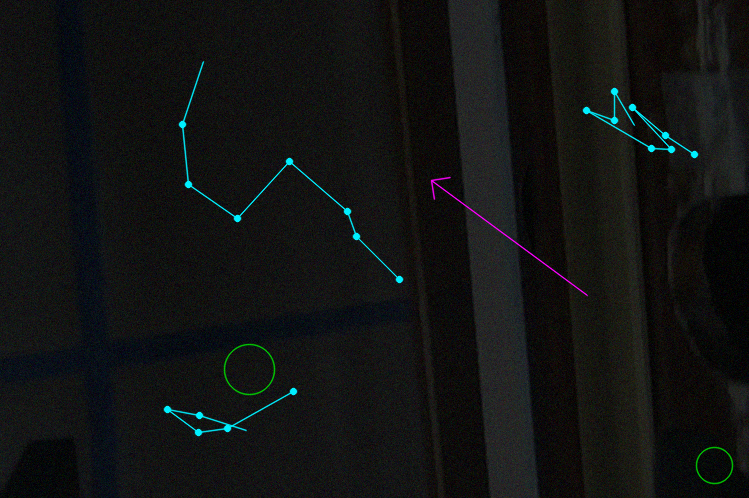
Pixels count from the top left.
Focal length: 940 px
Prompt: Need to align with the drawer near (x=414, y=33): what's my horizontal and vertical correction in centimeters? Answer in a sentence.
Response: For the TCP to aim directly at the drawer near (x=414, y=33), the required in-plane correction is 3.4 centimetres to the right and 6.7 centimetres up.

